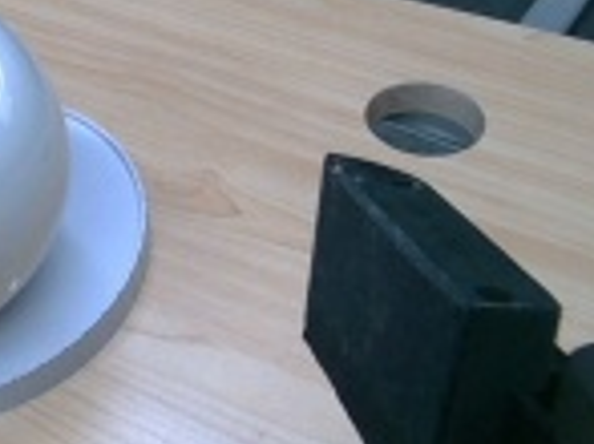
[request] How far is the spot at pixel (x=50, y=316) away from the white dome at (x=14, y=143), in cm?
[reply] 8.0
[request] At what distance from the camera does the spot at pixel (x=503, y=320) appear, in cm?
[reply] 7.9
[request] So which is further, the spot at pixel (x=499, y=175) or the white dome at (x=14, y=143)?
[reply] spot at pixel (x=499, y=175)
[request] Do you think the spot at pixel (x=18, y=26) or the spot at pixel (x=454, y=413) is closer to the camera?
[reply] spot at pixel (x=454, y=413)
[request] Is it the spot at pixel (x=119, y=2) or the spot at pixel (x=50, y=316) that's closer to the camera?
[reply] spot at pixel (x=50, y=316)
